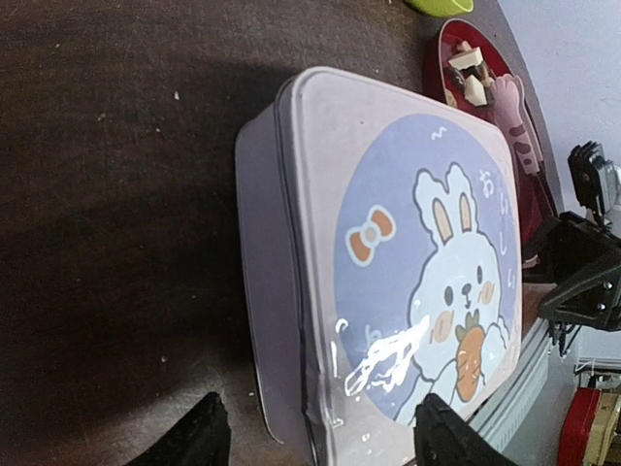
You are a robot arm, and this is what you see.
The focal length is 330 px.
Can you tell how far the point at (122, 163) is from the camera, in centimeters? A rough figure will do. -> Its depth is about 12 centimeters.
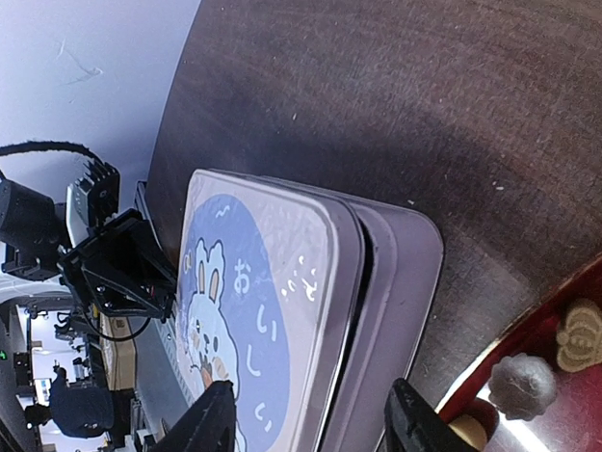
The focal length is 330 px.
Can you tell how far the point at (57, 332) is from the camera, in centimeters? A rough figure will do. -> Its depth is about 262 centimeters.
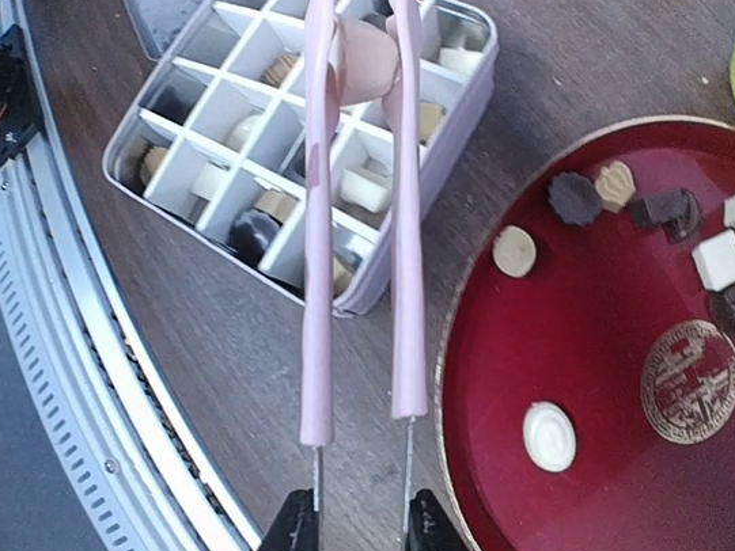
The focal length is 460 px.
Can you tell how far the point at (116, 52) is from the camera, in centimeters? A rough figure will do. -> Its depth is about 33 centimeters.
